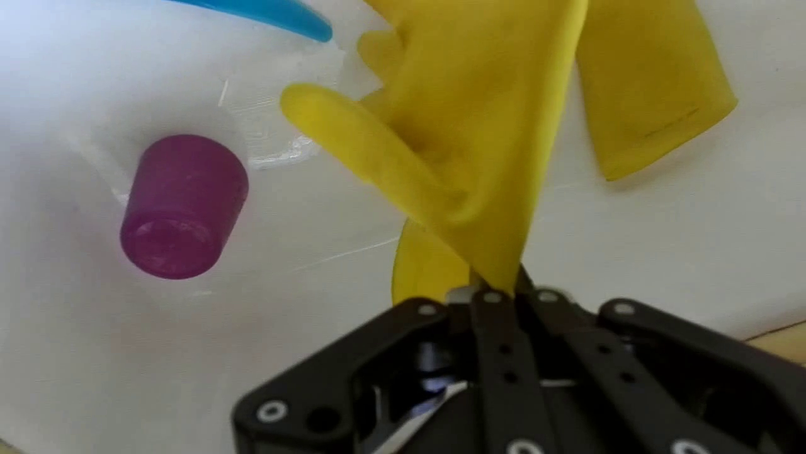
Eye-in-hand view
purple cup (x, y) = <183, 208>
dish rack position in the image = no dish rack visible
